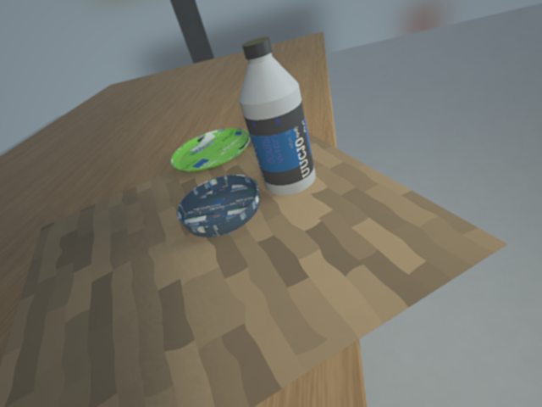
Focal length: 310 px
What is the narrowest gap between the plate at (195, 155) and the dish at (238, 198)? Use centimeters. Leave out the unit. 5.1
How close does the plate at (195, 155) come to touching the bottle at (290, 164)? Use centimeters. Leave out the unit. 8.1
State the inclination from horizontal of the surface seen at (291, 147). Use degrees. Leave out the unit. 90
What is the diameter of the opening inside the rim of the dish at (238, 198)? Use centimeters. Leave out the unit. 10.4
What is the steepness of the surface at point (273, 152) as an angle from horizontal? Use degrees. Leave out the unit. 90
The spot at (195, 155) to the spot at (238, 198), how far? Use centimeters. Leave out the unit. 18.5
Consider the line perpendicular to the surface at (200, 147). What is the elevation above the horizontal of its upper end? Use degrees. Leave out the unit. 88
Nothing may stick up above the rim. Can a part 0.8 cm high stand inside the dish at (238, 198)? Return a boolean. true
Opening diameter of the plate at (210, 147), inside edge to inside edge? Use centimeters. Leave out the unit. 14.1
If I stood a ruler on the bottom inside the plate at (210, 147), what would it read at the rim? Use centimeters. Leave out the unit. 0.9
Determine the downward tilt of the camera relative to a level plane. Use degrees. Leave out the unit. 36
